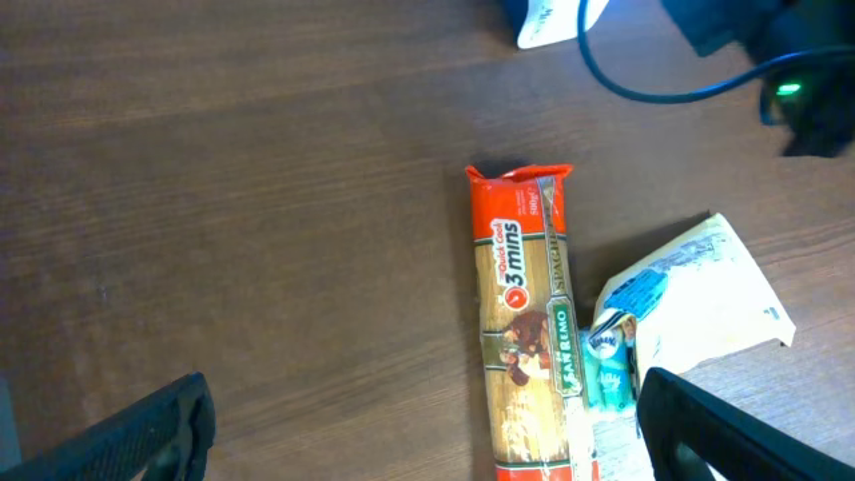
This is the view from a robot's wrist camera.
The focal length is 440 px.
sideways move needed to align with the pasta packet at [529, 334]?
Answer:
3.2 inches right.
how far ahead of the gripper tips is the pasta packet at [529, 334] along its axis
Answer:
8.4 inches.
